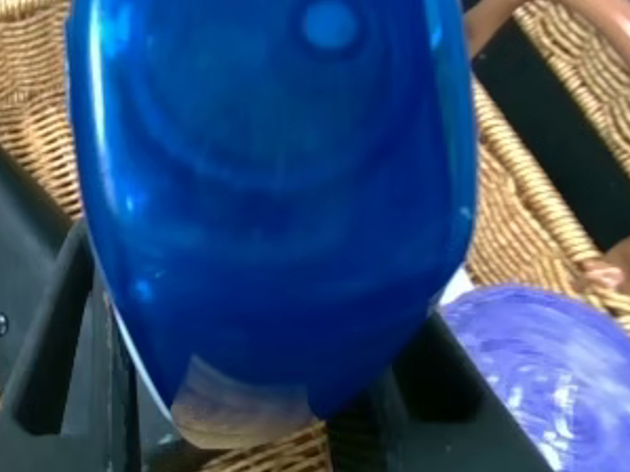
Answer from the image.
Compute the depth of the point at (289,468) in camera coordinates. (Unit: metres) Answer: 0.273 m.
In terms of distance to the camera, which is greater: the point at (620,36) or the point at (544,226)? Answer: The point at (544,226).
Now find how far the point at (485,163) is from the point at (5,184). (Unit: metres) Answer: 0.193 m.
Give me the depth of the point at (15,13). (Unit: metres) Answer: 0.276 m.
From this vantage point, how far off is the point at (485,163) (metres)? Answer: 0.285 m.
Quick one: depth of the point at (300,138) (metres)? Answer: 0.058 m.
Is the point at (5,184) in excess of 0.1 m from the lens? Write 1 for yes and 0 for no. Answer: 1
